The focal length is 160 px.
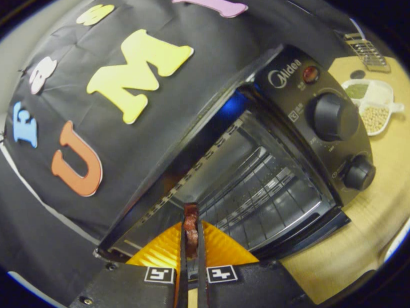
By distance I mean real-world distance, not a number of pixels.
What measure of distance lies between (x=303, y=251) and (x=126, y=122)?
1.953 feet

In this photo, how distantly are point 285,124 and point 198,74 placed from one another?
0.451 metres

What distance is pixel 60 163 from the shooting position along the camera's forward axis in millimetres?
508

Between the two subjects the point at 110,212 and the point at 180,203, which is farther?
the point at 110,212

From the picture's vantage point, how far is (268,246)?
0.499 feet

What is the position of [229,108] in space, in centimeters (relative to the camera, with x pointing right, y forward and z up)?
(1.5, 9.4, 3.2)

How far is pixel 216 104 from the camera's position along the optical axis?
9.7cm

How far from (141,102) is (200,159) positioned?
1.535 ft

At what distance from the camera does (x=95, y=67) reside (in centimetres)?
43.1

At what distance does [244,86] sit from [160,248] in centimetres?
12.6

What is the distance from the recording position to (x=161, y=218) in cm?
28.5

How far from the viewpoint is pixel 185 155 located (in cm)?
10.7

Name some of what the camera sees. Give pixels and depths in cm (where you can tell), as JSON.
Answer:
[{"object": "small metal grid", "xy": [368, 51]}, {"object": "door", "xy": [308, 234], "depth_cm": 12.9}, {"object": "bare wire rack", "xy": [263, 186]}, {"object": "table", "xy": [393, 177]}, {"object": "orange ribbed plate", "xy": [228, 249], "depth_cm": 8.3}, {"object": "black toaster oven", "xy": [283, 76], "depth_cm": 7.7}]

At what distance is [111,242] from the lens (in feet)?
0.498

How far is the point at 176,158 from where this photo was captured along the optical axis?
0.108 m

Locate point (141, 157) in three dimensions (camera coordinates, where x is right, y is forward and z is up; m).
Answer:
(-0.218, 0.522, -0.014)

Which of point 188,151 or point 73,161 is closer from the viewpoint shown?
point 188,151

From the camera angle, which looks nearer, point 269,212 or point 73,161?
point 269,212
